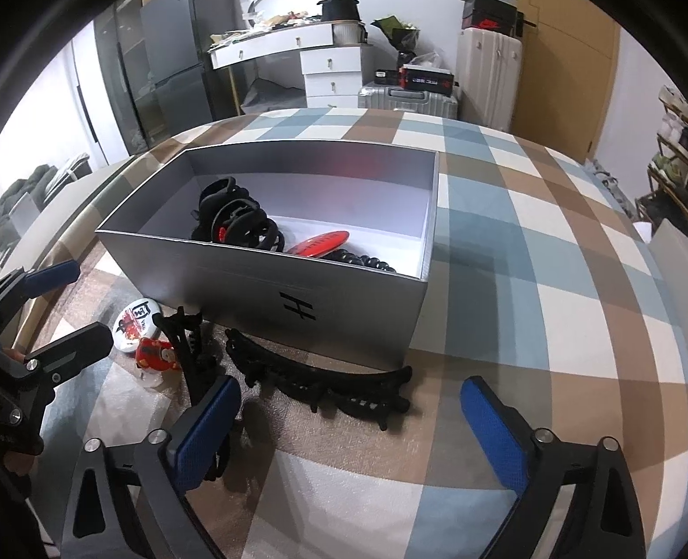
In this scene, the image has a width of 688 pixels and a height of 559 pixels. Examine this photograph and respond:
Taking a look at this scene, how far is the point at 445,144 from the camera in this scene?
296mm

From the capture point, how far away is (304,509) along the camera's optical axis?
7.9 cm

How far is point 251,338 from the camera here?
133 mm

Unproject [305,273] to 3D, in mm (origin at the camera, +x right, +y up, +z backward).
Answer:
(-12, 2, -81)

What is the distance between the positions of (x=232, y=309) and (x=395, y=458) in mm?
98

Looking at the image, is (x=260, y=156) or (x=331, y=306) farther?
(x=260, y=156)

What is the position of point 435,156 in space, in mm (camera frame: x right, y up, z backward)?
(46, 64, -124)

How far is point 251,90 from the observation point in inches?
59.72

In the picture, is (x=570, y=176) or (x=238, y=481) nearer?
(x=238, y=481)

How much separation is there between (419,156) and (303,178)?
0.07m

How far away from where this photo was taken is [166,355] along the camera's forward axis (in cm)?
11.8

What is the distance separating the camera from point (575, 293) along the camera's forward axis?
14.0 cm

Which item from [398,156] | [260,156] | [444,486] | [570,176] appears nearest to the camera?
[444,486]

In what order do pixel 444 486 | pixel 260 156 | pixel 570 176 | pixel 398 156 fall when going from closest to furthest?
pixel 444 486
pixel 398 156
pixel 260 156
pixel 570 176

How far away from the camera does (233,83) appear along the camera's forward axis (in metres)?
1.36

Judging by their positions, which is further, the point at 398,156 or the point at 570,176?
the point at 570,176

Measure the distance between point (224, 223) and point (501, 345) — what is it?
16.0 centimetres

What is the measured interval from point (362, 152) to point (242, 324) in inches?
4.45

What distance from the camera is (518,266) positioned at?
15.8cm

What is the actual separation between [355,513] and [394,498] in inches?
0.67

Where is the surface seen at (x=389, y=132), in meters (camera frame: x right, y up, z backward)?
(0.059, 0.200, -0.324)

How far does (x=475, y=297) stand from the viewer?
0.472ft

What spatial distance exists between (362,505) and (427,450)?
37mm
